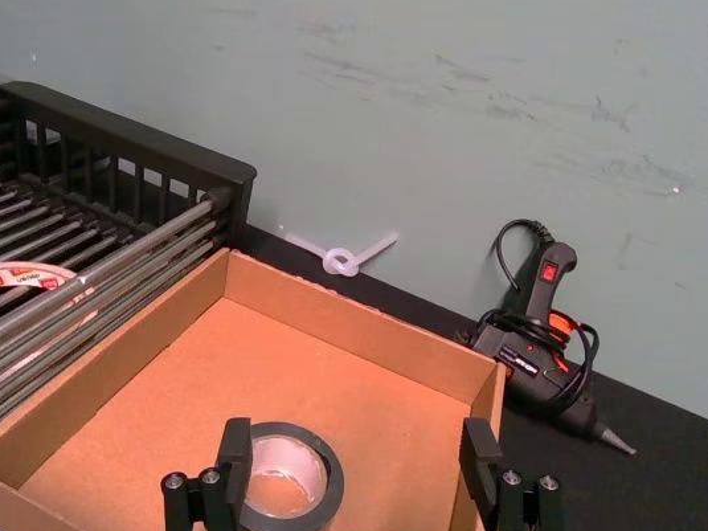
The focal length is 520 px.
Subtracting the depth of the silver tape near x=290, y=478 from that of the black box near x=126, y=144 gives 9.8 cm.
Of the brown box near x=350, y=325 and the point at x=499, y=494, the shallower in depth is the point at x=499, y=494.
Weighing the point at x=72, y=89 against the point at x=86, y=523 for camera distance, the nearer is the point at x=86, y=523.
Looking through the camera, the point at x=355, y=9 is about 36.1 cm away.
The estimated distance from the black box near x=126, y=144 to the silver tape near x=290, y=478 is 24.8 cm.
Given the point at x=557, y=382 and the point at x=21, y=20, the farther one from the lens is the point at x=21, y=20.
